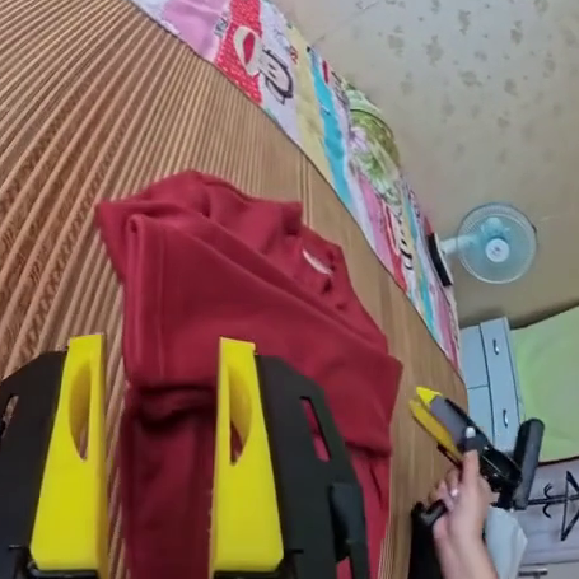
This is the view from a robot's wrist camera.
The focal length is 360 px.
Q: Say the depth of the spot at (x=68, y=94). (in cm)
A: About 22.4 cm
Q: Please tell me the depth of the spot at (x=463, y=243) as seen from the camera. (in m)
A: About 1.406 m
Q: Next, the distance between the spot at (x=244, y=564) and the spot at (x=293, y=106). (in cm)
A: About 70.3 cm
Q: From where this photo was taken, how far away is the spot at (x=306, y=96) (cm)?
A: About 74.2 cm
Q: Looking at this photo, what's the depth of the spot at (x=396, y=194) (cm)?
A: About 104.6 cm
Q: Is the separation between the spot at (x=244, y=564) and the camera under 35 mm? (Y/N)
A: N
